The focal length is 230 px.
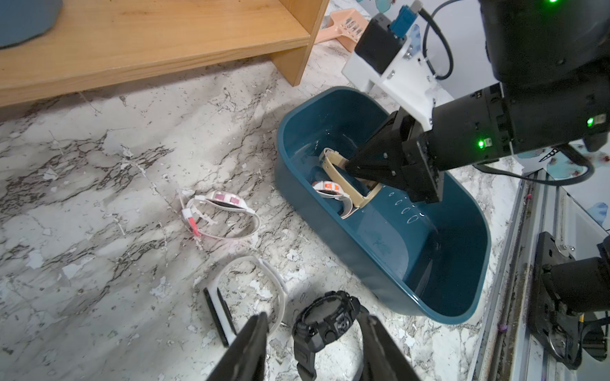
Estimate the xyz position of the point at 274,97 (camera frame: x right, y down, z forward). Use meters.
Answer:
(-0.042, -0.120, 0.325)

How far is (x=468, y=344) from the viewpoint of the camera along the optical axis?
0.260 meters

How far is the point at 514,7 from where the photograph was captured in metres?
0.110

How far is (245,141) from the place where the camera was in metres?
0.276

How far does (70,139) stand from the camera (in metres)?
0.214

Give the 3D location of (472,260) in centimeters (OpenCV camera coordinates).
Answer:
(18.5, 7.2, 25.0)

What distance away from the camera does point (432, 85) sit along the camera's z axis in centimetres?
18.4

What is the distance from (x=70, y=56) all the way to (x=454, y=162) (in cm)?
28.7

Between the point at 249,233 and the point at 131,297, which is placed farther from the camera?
the point at 249,233

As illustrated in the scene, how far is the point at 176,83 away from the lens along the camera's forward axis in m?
0.279

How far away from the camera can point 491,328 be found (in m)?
0.282

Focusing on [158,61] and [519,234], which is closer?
[158,61]

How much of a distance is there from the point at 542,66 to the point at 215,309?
0.807 ft

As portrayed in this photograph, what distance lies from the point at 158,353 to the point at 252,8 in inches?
12.71

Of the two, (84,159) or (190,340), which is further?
(84,159)

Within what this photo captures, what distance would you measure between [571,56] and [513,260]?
1.163 ft

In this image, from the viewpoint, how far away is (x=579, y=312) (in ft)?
0.987

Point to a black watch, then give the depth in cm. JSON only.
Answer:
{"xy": [332, 325], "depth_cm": 17.0}
